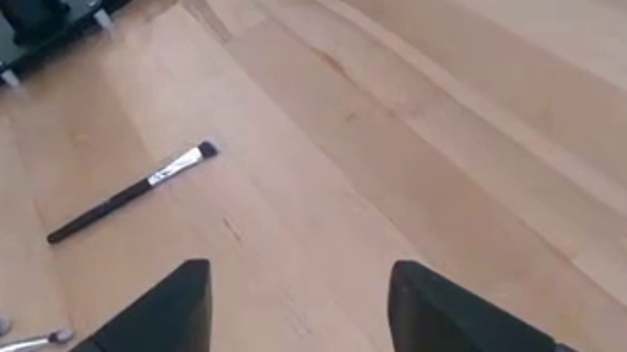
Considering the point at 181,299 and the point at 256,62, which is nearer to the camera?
the point at 181,299

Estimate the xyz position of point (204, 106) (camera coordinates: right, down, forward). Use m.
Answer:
(-0.083, -0.052, 0.462)

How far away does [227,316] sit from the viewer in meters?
0.333

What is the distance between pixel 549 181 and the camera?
32.7 cm

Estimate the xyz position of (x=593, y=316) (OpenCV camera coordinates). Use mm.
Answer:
(118, 60, 276)

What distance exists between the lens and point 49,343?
1.173ft

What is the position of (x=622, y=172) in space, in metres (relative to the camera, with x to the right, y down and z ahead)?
(0.148, -0.002, 0.318)

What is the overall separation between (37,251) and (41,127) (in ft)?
0.482

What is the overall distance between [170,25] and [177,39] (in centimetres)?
2.9

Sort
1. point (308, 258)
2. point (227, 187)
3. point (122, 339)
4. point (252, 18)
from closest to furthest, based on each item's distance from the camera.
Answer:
point (122, 339), point (308, 258), point (227, 187), point (252, 18)

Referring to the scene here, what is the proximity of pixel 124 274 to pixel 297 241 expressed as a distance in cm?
11.4

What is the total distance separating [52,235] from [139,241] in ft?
0.249

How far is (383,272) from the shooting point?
322 millimetres

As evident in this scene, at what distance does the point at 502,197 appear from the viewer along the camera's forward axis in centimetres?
32.9

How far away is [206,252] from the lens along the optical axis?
0.366 metres

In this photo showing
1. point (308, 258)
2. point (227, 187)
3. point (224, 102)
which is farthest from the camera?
point (224, 102)

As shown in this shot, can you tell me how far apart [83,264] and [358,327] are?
0.194 m

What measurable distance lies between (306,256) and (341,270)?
0.077ft

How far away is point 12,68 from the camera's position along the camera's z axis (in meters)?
0.574

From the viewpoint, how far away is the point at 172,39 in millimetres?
544

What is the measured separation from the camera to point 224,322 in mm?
330

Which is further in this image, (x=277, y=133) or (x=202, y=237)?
(x=277, y=133)

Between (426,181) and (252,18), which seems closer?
(426,181)
